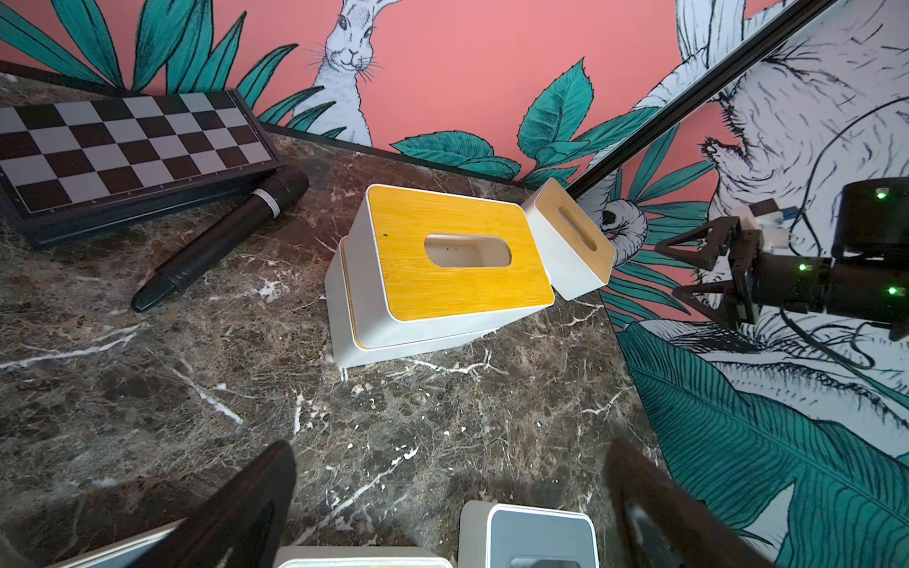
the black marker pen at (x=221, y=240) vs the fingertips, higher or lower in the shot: higher
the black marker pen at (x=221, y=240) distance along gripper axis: 11.0 in
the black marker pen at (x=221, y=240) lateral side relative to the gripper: left
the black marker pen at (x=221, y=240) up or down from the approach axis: down
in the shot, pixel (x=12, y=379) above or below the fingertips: above
